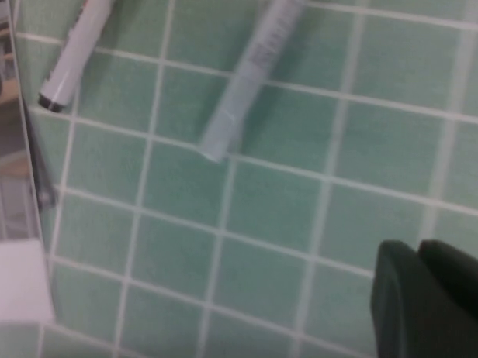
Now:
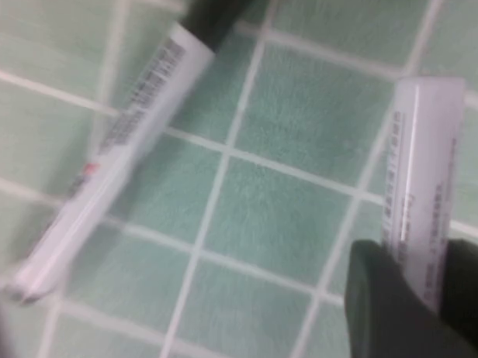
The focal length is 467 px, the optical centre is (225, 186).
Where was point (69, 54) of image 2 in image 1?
out of view
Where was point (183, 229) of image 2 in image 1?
[150, 47]
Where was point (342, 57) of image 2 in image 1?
out of view
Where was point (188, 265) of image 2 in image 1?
[156, 74]
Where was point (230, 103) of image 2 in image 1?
out of view
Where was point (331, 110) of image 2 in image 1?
out of view
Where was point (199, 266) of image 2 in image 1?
[164, 73]
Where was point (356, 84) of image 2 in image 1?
out of view
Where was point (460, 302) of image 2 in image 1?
on the gripper
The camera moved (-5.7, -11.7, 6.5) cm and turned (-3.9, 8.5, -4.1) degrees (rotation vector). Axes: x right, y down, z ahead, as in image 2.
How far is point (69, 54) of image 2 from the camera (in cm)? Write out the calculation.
Match in image 1: out of view, so can't triangulate
Depth ≈ 17.8 cm
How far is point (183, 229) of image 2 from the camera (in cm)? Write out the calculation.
Match in image 1: (150, 47)
Lens distortion: small
With the camera's turn undone = (150, 47) rotated by (3.9, -8.5, 4.1) degrees = (86, -2)
Disparity in y = -2 − 229 = -231 px
Pixels from centre = -2 − 186 = -188 px
Depth = (focal length × move down − pixels from centre × move ahead) ÷ disparity = (467 × (-11.7) − (-188) × 6.5) ÷ (-231) = (-5463.9 − (-1222)) ÷ (-231) = -4241.9 ÷ (-231) = 18.4 cm
